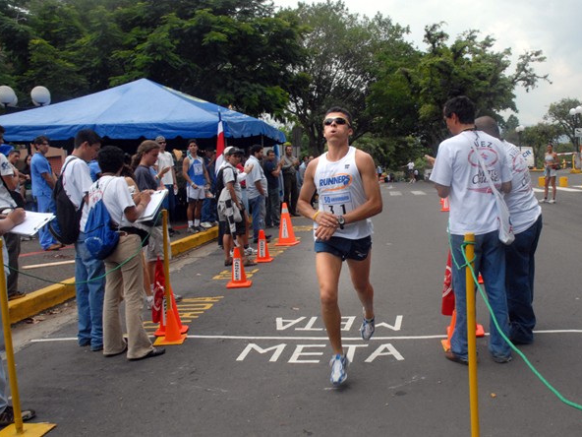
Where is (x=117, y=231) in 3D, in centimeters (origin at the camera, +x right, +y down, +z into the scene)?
(-156, 12, 521)

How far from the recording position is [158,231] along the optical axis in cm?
714

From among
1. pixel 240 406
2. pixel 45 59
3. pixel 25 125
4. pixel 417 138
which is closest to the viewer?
pixel 240 406

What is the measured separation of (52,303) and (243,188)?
14.9ft

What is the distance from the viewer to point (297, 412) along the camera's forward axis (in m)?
3.87

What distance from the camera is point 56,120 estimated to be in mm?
13000

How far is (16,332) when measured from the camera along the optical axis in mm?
6387

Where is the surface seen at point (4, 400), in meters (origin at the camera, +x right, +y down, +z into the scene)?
(-1.98, 1.25, 3.99)

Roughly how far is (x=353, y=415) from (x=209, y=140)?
1513 centimetres

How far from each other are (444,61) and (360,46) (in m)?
9.71

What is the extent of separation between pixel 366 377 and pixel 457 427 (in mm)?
992

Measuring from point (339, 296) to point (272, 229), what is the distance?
760 centimetres

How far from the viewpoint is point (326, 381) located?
14.4 feet

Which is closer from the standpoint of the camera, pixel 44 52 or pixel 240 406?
pixel 240 406

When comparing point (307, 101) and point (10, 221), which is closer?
point (10, 221)

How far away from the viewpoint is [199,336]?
224 inches

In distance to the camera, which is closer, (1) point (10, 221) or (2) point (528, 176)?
(1) point (10, 221)

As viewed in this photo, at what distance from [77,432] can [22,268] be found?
6.15 metres

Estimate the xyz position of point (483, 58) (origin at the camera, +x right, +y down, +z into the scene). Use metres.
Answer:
(14.41, -11.98, 43.34)

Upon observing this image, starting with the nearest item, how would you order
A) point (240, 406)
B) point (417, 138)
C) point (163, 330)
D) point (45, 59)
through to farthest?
point (240, 406) → point (163, 330) → point (45, 59) → point (417, 138)

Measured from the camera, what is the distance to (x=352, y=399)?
13.2 ft

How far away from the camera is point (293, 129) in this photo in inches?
914

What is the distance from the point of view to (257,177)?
11563 mm
